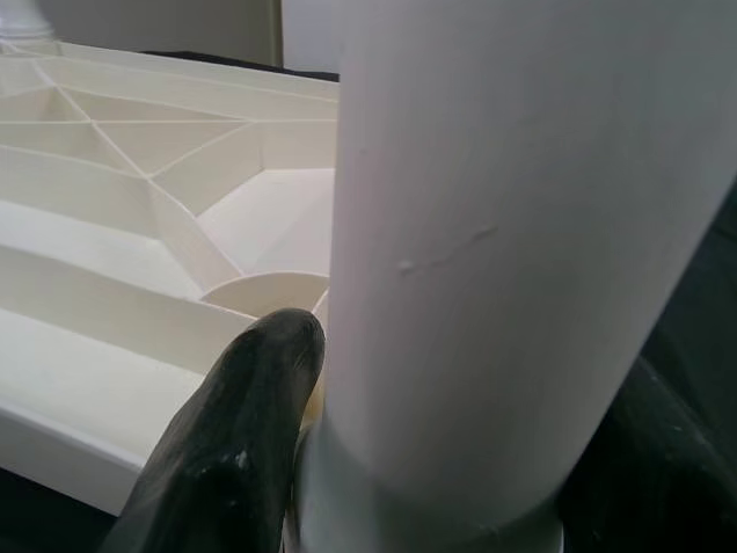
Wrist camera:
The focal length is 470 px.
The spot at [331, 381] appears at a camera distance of 6.2 centimeters.
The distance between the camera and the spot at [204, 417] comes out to 6.0 centimeters.
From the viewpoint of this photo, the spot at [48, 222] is 21.6 centimeters away.
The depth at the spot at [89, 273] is 14.1 centimeters.
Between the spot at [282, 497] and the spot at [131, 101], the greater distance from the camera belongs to the spot at [131, 101].
